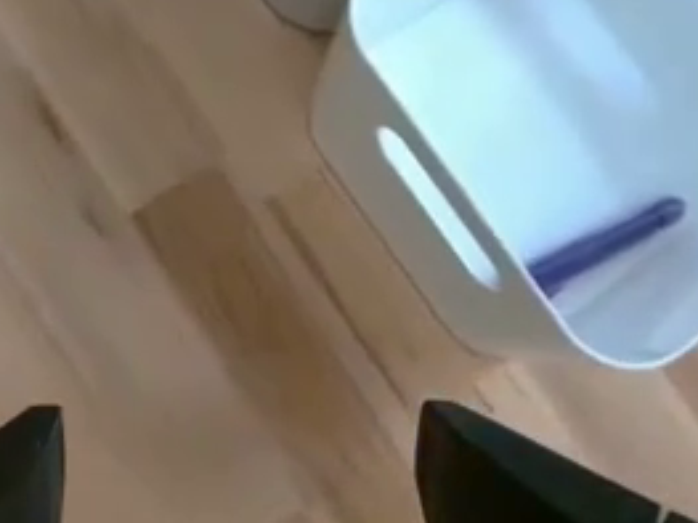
the point at (x=221, y=516) camera distance = 28.8 cm.
camera range gap the point at (x=489, y=322) over the point at (x=479, y=460) = 19.5 cm.
nearer item, the point at (x=521, y=86) vs the point at (x=99, y=404) = The point at (x=99, y=404).
